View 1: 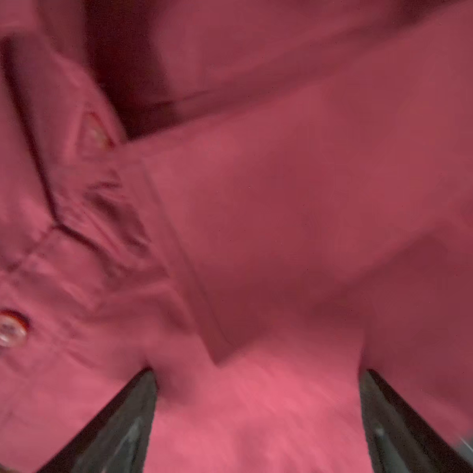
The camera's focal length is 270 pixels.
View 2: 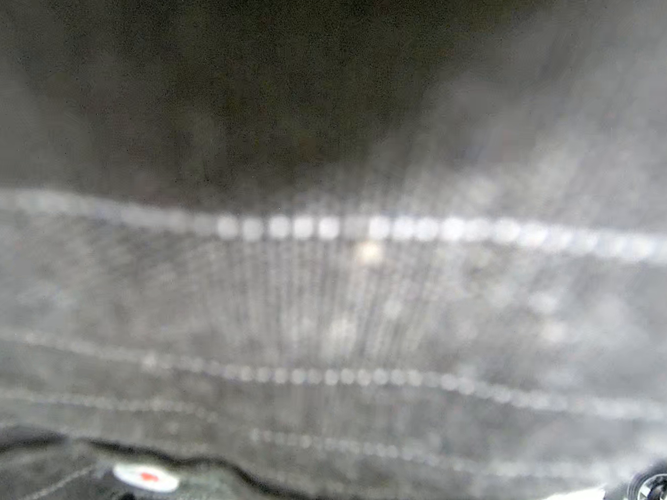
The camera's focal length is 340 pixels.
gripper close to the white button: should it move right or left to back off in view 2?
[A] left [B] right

B

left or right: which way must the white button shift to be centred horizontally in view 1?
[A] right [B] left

A

